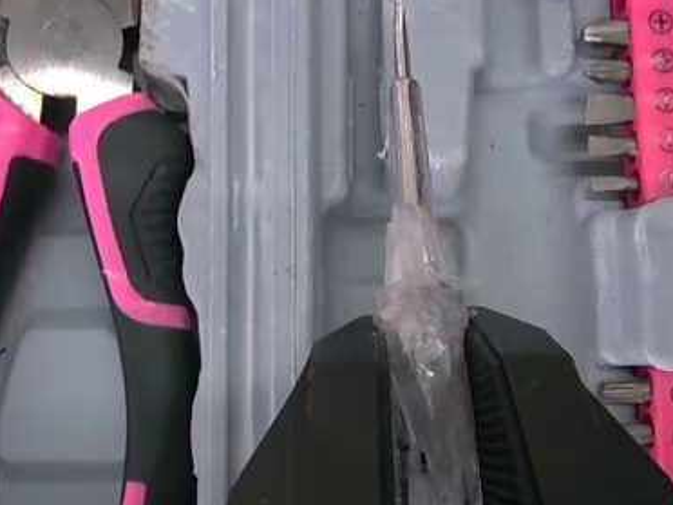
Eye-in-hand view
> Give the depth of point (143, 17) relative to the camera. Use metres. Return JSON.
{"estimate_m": 0.137}
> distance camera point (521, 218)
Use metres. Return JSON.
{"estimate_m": 0.136}
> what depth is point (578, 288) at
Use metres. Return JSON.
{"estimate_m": 0.133}
